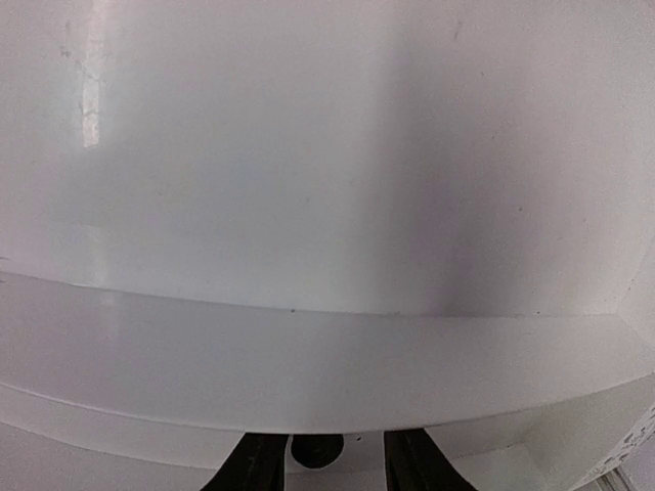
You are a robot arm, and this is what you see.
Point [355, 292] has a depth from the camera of 7.6 centimetres.
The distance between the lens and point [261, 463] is 6.8 centimetres.
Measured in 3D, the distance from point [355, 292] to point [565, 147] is 6.1 centimetres.
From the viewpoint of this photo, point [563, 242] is 8.0 centimetres away.
